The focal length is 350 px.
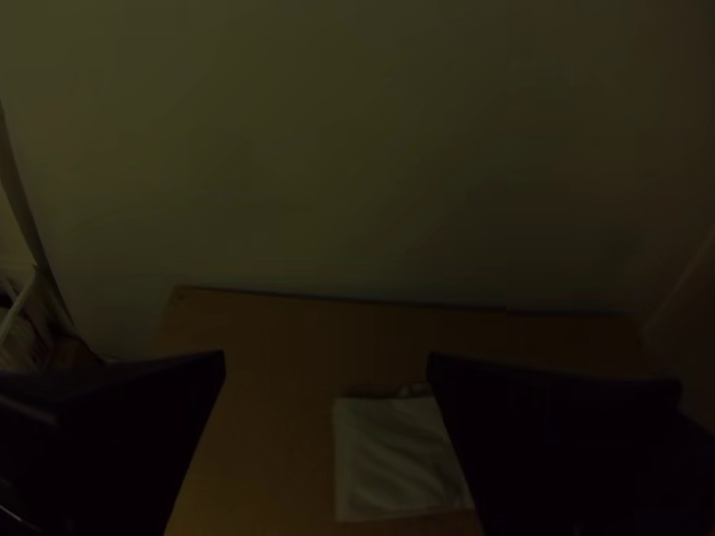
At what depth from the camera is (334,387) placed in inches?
21.03

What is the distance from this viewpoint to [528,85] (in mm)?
414

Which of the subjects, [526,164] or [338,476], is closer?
[338,476]

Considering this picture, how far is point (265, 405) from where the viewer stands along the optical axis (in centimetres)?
48.9

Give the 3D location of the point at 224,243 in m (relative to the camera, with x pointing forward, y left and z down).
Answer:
(0.572, 0.232, -0.043)

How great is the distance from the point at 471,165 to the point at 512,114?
0.11m

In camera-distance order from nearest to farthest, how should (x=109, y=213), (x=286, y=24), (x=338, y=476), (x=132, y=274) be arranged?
(x=286, y=24) < (x=338, y=476) < (x=109, y=213) < (x=132, y=274)

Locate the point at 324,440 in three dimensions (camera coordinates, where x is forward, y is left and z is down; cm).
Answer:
(46.6, 4.5, 25.7)

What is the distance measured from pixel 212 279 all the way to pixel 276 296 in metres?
0.13

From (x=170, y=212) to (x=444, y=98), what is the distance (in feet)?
1.55

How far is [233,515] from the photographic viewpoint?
35.1 centimetres

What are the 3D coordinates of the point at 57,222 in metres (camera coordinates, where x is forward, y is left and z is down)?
(0.491, 0.600, -0.095)

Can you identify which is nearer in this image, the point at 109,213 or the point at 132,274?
the point at 109,213

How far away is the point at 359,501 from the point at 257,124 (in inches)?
21.55

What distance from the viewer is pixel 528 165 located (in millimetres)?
506

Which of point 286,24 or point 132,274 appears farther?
point 132,274

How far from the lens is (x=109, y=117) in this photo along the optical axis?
384mm

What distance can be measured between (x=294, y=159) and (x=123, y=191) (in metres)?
0.30

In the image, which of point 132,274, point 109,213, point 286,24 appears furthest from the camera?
point 132,274

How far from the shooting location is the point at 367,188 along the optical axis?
20.63 inches

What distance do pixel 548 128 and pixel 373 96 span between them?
0.955 feet

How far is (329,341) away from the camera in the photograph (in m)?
0.60

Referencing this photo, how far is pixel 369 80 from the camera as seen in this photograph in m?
0.41
